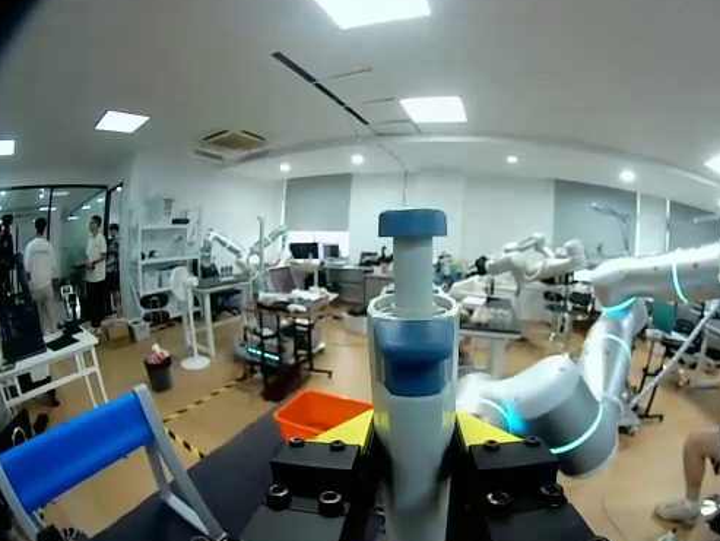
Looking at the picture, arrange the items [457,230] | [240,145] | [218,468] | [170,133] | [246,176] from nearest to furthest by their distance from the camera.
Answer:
[218,468] < [170,133] < [240,145] < [457,230] < [246,176]

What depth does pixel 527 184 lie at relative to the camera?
4524 mm

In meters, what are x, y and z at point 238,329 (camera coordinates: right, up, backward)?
(-1.672, -0.762, -3.956)

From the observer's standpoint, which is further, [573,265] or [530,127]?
[530,127]

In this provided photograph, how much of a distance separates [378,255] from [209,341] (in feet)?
10.938

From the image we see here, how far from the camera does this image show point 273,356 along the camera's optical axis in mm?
2566

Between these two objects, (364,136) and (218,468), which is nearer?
(218,468)

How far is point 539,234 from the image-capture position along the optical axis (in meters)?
2.388

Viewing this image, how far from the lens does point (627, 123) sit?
1.954 metres

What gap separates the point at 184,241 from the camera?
4.432 meters

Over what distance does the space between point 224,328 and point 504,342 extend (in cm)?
365.9

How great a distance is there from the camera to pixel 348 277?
571.6 centimetres

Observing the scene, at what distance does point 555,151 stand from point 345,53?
2819 millimetres

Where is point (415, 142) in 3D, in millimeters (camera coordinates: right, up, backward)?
(659, 1659, -3721)

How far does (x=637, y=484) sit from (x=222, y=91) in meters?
4.369

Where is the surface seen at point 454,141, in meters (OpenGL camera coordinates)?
(1.112, 1.629, -3.488)

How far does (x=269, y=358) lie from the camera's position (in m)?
2.572

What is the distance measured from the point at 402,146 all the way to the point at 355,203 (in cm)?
197.4

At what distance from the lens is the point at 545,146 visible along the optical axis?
3037 millimetres

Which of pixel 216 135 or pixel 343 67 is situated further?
pixel 216 135

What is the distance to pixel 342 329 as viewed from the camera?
13.725 ft

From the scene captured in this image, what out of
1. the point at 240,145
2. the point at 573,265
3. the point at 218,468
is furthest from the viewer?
the point at 240,145

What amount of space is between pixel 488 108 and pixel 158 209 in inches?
177.83
